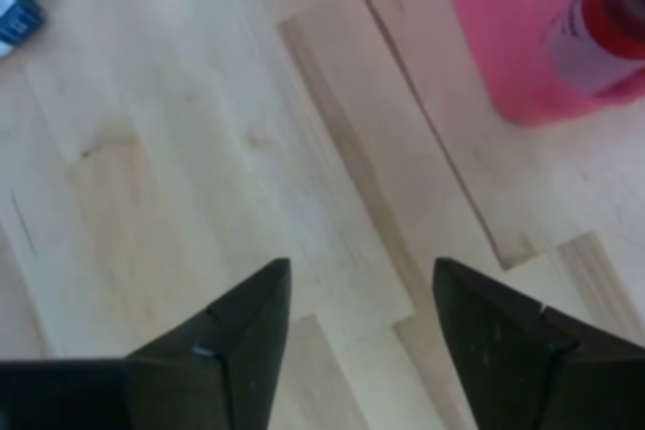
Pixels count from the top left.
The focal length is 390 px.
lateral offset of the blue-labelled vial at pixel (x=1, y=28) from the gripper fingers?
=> 178mm to the left.
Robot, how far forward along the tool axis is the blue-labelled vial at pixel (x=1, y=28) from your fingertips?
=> About 119mm.
